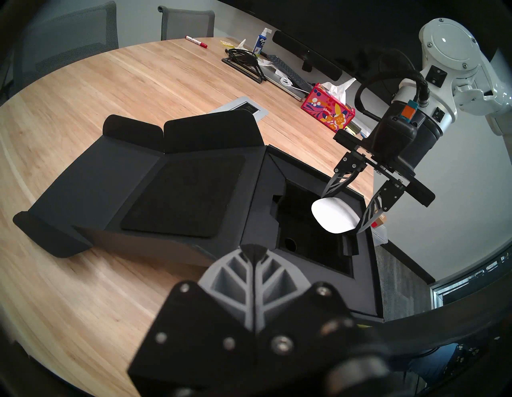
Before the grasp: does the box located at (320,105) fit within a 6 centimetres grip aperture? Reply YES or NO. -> NO
